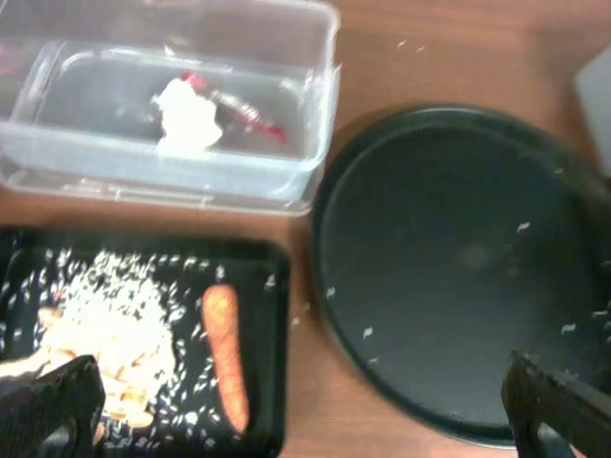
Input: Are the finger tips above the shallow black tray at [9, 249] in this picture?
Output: No.
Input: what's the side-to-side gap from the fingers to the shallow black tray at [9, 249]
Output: Left 26.8 centimetres.
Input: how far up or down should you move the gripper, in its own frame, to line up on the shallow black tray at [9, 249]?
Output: Down 10.8 centimetres.
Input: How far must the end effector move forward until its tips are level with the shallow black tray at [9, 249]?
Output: Approx. 25.3 centimetres.
